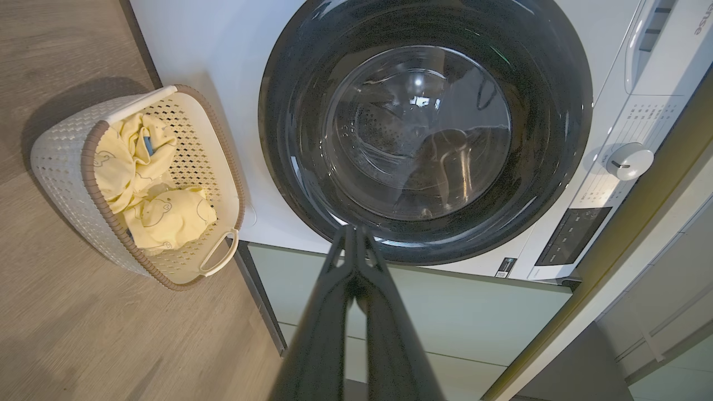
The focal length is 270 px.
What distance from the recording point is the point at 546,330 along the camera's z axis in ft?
2.227

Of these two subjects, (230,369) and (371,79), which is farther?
(230,369)

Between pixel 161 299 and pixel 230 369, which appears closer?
pixel 161 299

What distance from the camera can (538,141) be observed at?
1.292 feet

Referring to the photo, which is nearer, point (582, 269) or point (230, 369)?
point (582, 269)

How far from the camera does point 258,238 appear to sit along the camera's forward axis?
0.700 meters

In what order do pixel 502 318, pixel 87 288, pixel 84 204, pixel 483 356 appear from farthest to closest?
pixel 483 356, pixel 502 318, pixel 87 288, pixel 84 204

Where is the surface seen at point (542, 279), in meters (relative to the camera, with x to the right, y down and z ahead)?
(0.405, 0.186, 0.587)

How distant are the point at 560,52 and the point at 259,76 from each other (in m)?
0.420

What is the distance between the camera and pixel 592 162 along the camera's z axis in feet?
1.351

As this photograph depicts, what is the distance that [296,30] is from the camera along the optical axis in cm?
35.7

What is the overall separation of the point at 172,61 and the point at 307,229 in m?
0.410

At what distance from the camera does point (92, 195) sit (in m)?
0.294

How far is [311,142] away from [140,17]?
344 millimetres

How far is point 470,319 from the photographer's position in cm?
72.9

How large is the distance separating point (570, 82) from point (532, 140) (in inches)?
3.59

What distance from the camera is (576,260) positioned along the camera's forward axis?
0.539 meters

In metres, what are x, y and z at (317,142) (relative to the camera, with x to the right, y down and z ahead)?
(-0.068, -0.091, 0.480)

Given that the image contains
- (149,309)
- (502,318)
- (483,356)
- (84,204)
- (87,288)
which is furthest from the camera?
(483,356)

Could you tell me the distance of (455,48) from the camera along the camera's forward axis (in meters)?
0.368

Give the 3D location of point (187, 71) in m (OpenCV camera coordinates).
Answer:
(-0.291, -0.214, 0.461)

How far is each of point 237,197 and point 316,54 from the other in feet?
1.101

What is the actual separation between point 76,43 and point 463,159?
0.633m
